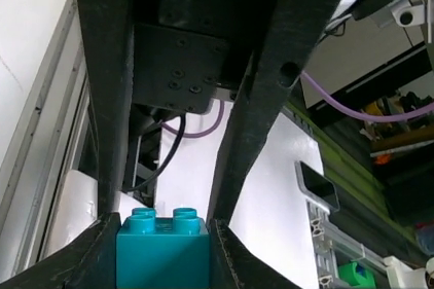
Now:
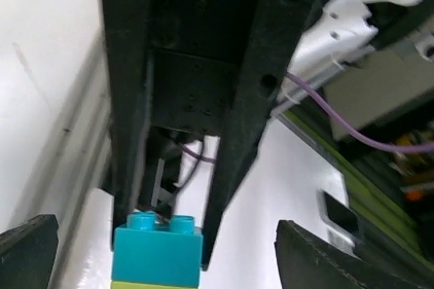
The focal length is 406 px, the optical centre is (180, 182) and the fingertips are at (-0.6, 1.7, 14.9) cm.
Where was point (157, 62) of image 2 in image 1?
[137, 37]
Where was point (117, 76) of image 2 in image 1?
[96, 57]
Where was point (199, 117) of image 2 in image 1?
[184, 95]
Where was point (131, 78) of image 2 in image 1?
[111, 58]
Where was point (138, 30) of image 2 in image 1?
[117, 5]
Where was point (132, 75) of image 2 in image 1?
[112, 55]
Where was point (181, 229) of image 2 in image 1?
[186, 229]
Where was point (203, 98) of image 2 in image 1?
[189, 75]
